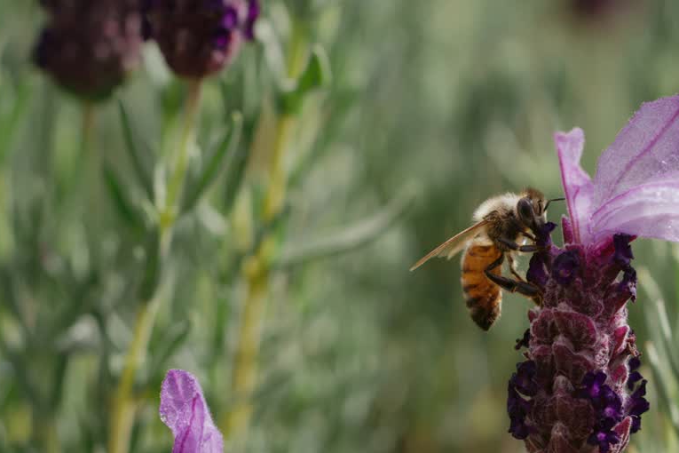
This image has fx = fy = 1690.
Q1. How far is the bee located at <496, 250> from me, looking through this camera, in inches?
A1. Depth: 7.4 inches.

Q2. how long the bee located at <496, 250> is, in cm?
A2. Around 1.5 centimeters long.

